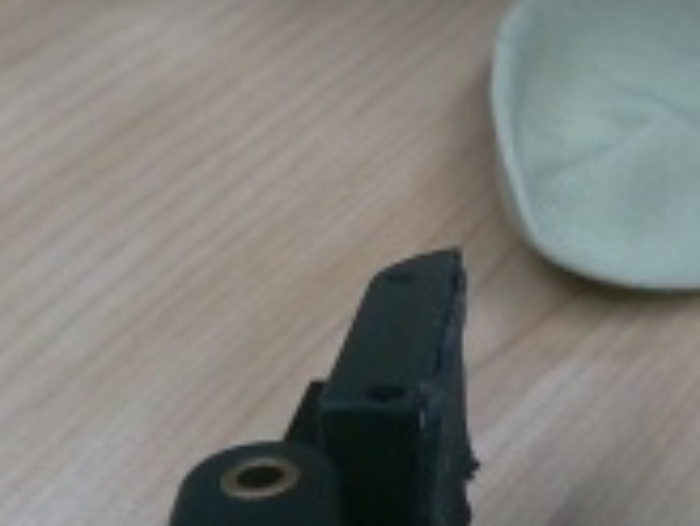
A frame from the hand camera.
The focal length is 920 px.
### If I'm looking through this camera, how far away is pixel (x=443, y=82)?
I'd estimate 184 millimeters.

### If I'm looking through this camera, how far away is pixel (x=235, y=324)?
I'd estimate 153 millimeters.

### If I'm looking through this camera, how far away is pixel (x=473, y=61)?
I'd estimate 187 millimeters.

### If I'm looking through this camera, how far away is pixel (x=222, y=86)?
I'd estimate 187 millimeters.

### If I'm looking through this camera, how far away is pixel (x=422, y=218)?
I'd estimate 163 millimeters.

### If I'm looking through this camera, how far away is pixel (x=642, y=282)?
I'd estimate 145 millimeters.

